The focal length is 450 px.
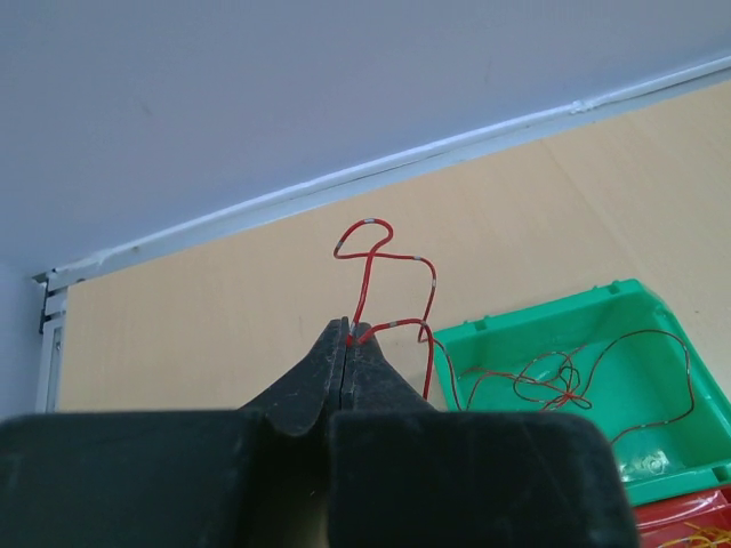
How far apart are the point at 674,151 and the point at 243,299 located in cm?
43.4

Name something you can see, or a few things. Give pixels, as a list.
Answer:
- thin red cable (366, 244)

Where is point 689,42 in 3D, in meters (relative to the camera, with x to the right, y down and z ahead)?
(0.331, -0.246, 0.458)

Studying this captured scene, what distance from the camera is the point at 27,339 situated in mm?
437

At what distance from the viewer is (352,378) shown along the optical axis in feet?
0.31

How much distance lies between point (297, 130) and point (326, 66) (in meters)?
0.07

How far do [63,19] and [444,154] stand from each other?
1.120 feet

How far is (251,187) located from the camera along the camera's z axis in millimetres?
465

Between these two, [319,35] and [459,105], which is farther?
[459,105]

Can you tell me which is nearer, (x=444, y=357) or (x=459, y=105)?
(x=444, y=357)

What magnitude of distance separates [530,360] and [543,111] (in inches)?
11.41

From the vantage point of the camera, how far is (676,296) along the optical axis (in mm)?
355

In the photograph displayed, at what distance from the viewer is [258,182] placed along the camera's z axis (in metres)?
0.46

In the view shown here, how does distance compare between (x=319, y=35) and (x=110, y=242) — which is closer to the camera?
(x=319, y=35)

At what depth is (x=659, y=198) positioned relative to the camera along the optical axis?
402 mm

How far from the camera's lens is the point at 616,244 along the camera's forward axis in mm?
385

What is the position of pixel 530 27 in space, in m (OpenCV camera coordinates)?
(0.144, -0.225, 0.394)

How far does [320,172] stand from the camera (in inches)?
18.62
